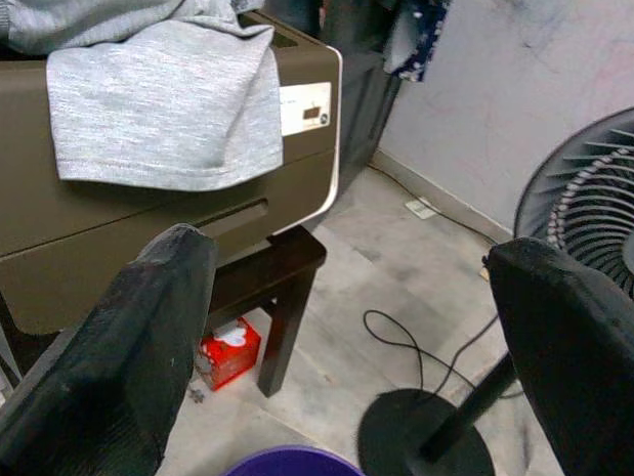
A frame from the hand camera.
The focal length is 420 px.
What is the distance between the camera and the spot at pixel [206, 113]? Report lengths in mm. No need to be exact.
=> Somewhere near 305 millimeters.
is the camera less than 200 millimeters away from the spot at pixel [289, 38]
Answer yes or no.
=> no
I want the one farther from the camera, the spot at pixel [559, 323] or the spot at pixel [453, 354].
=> That would be the spot at pixel [453, 354].
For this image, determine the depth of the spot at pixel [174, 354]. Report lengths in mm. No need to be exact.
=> Somewhere near 74 millimeters.
